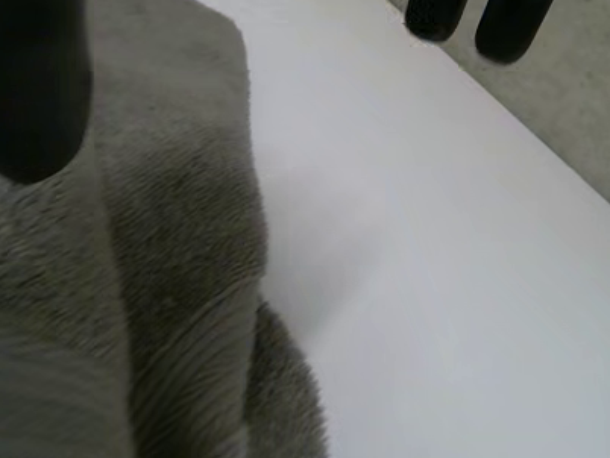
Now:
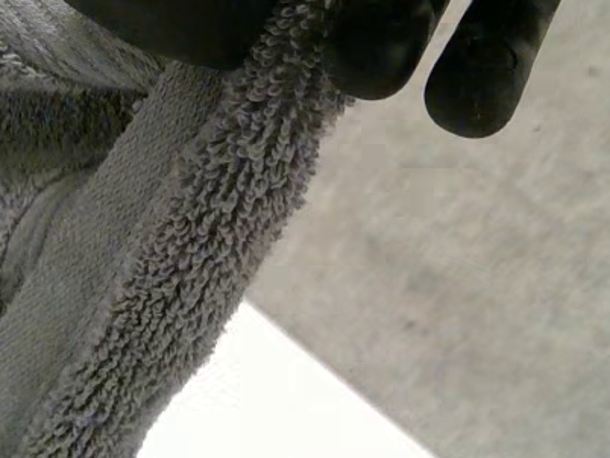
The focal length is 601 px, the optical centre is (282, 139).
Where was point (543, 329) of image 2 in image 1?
out of view
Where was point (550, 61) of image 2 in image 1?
out of view
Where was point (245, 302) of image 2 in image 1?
[495, 100]
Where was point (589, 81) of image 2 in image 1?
out of view
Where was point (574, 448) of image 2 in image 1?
out of view
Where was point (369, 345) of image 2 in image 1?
out of view
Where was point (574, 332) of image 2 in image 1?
out of view
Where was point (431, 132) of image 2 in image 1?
out of view
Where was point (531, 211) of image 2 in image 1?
out of view
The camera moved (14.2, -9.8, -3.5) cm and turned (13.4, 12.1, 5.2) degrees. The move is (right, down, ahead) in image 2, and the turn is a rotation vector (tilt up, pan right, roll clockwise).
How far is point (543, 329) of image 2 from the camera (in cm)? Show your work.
In image 1: out of view, so can't triangulate
Depth: about 63.3 cm
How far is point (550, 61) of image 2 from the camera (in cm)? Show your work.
In image 1: out of view, so can't triangulate
Depth: about 61.1 cm
